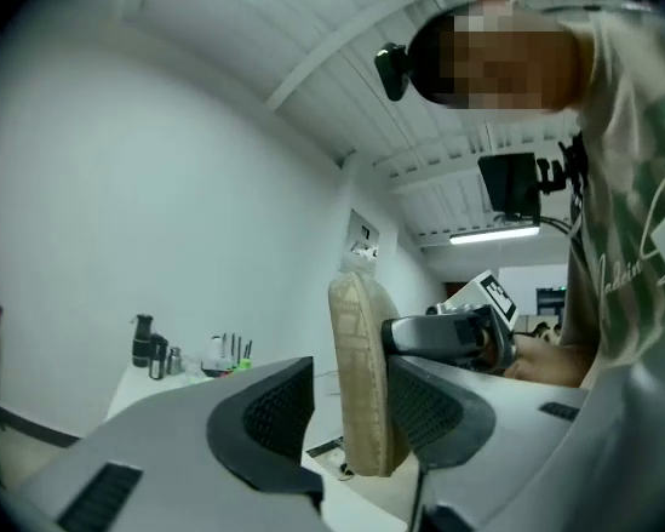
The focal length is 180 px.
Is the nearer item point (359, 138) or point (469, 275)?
point (359, 138)

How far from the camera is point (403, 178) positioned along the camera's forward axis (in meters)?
1.94

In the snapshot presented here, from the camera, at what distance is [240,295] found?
1.11 metres

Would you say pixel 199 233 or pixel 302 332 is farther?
pixel 302 332

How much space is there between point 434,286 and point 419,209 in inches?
79.56

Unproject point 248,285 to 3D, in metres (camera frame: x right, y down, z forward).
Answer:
(-0.544, 0.124, 1.149)

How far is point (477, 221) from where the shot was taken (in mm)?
2276

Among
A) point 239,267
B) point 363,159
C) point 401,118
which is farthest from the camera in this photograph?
point 363,159

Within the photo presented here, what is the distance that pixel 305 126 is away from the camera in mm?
1540

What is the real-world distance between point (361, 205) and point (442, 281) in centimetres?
364.6

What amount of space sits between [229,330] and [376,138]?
203.9 centimetres

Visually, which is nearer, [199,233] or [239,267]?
[199,233]

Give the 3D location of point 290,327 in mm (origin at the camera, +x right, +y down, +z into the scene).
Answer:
(-315, 451, 1298)

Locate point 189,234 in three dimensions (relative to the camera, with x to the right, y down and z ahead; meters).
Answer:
(-0.834, -0.185, 0.933)

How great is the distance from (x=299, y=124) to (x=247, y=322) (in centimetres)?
175.7

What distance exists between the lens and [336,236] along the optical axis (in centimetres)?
150.4

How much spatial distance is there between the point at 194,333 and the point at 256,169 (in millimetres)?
1158

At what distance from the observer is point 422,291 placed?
10.291ft

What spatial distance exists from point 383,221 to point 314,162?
92.8cm

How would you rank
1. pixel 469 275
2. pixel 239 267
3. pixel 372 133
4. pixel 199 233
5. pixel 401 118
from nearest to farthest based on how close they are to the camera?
pixel 199 233 → pixel 239 267 → pixel 401 118 → pixel 372 133 → pixel 469 275

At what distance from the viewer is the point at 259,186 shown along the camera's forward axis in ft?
4.05

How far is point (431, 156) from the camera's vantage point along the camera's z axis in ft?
5.23

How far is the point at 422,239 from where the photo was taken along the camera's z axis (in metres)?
3.11
